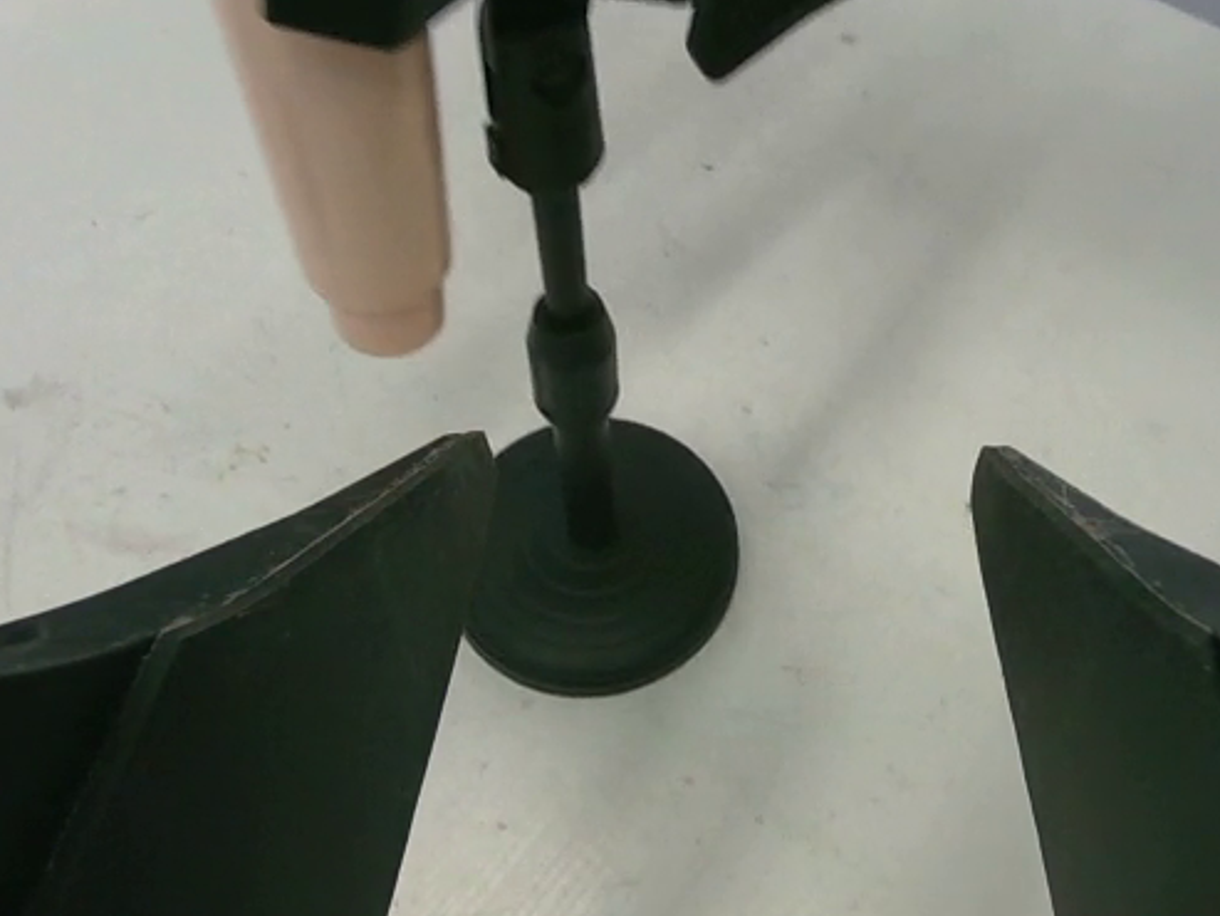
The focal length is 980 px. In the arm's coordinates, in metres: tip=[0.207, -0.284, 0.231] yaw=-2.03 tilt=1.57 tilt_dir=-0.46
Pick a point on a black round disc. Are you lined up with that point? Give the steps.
Black round disc: at (575, 622)
Going straight down, the gripper lands at: (683, 819)
Error right in the image ≈ -0.042 m
Error up in the image ≈ 0.061 m
Image right, in the arm's axes = (cos(yaw), sin(yaw)) = (cos(-2.03), sin(-2.03)) = (-0.443, -0.896)
Image up, in the arm's axes = (-sin(yaw), cos(yaw)) = (0.896, -0.443)
Move = error right * image right + error up * image up = -0.042 * (-0.443, -0.896) + 0.061 * (0.896, -0.443) = (0.073, 0.011) m
New position = tip + move = (0.207, -0.284) + (0.073, 0.011) = (0.280, -0.273) m
Distance to move = sqrt(0.073^2 + 0.011^2) = 0.074 m
Lined up (within 0.02 m)? 0.074 >= 0.02, so no
